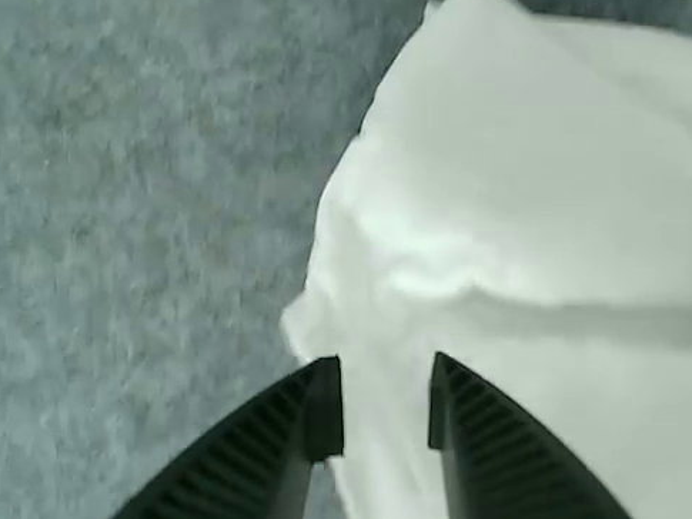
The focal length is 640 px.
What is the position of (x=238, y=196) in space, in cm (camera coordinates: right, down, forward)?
(-3.3, -2.0, 20.2)

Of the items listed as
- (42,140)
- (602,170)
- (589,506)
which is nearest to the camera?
(589,506)

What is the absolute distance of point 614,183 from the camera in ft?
0.614

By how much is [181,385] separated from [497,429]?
5.29 inches

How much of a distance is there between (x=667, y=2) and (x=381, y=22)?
80 mm

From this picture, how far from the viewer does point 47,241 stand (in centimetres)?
21.4

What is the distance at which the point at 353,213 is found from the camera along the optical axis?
0.650 ft

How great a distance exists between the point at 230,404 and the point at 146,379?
2.9 centimetres

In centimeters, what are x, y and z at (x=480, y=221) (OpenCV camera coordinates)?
(4.0, -1.1, 18.8)

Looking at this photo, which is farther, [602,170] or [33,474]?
[33,474]

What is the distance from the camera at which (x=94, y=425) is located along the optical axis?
22.0 cm

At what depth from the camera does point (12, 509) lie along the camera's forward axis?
230 mm

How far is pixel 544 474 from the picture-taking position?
0.305 ft

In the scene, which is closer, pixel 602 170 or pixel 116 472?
pixel 602 170

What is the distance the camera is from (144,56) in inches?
7.90

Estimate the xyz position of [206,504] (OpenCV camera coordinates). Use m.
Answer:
(-0.020, 0.034, 0.091)

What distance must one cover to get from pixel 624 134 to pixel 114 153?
15.5cm

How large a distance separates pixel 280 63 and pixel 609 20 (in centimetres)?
9.5

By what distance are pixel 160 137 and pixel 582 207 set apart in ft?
0.428

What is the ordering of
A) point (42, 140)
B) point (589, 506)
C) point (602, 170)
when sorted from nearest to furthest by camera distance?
point (589, 506) → point (602, 170) → point (42, 140)

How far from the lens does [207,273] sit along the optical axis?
0.207 m

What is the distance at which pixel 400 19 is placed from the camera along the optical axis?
0.616 ft

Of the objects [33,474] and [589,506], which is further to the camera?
[33,474]
